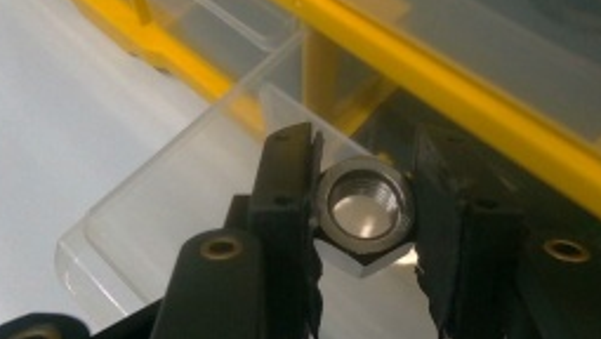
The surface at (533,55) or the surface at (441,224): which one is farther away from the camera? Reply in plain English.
the surface at (533,55)

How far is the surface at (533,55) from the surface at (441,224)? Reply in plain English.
~6.0 cm

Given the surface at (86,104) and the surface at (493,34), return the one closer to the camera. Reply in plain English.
I'd say the surface at (493,34).

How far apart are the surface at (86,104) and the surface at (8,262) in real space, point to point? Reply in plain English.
About 9.1 cm.

